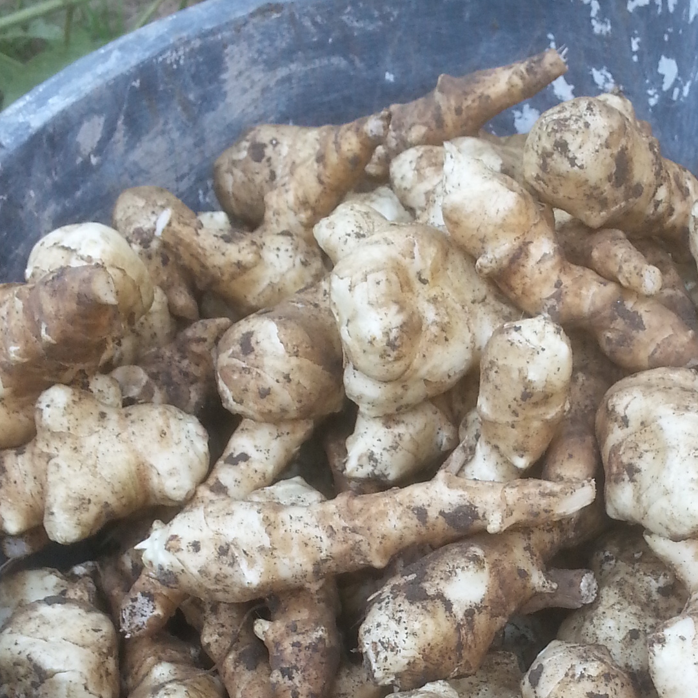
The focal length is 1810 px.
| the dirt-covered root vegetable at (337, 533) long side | 0.12 m. |
